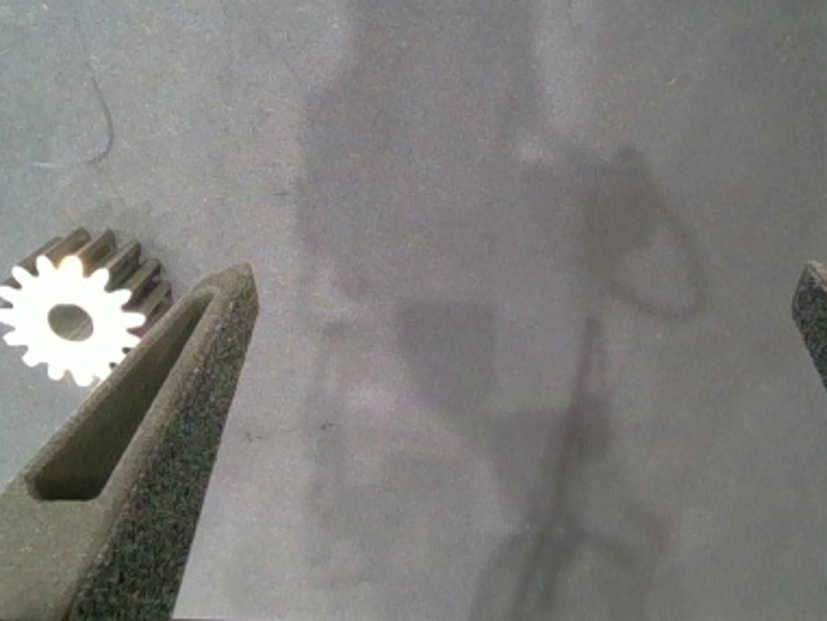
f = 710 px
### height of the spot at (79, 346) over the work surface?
0.030 metres.

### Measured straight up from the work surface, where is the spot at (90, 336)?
0.030 metres.

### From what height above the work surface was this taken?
0.253 metres.

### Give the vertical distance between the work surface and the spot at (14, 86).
0.000 metres.

